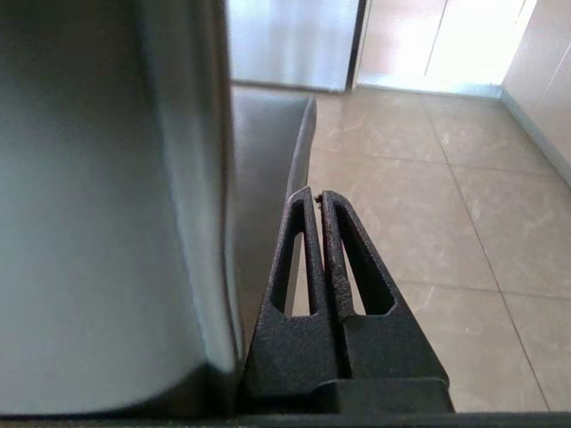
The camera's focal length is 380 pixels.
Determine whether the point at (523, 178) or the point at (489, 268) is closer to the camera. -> point at (489, 268)
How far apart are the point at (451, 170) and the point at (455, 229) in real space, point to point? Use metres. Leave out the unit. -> 0.36
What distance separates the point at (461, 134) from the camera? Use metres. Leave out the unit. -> 1.69
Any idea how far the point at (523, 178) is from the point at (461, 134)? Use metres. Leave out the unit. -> 0.35
